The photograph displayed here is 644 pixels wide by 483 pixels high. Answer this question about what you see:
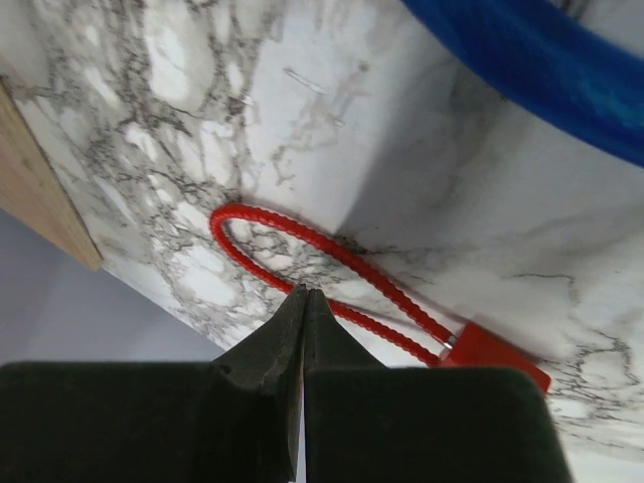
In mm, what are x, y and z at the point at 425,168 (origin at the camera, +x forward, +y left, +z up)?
(93, -24, 18)

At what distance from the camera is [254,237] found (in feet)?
0.564

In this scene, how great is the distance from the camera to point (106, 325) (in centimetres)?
47.0

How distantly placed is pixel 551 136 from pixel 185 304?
1.126ft

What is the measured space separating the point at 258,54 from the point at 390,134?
3.6 cm

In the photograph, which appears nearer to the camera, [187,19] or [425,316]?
[187,19]

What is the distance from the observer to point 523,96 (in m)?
0.065

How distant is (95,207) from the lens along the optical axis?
0.265m

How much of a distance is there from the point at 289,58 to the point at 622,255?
3.31 inches

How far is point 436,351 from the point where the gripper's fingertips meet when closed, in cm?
6.2

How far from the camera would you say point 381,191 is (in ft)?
0.350

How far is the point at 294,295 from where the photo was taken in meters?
0.131

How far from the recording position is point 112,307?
0.479 meters

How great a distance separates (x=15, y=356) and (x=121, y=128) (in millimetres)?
420

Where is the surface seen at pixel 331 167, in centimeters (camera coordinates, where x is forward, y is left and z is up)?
(10.9, -0.2, 2.2)

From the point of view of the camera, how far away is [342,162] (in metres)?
0.106

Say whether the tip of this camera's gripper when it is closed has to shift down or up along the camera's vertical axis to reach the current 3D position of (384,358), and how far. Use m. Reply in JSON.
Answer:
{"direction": "down", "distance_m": 0.040}

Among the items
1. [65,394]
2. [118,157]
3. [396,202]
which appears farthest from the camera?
[118,157]

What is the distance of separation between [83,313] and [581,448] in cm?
50.0

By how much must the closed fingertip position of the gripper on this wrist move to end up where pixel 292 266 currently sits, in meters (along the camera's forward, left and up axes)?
(0.025, 0.008, 0.010)

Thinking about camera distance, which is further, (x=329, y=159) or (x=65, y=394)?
(x=329, y=159)

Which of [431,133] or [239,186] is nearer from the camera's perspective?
[431,133]

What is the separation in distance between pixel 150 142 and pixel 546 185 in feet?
0.450

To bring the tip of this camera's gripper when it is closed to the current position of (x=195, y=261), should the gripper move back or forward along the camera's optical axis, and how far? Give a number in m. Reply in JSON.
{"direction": "forward", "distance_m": 0.094}

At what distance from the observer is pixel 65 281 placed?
476mm

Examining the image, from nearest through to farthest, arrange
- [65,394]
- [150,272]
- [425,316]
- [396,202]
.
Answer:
[65,394] < [396,202] < [425,316] < [150,272]

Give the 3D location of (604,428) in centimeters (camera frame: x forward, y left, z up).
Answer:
(14.5, -10.4, -6.8)
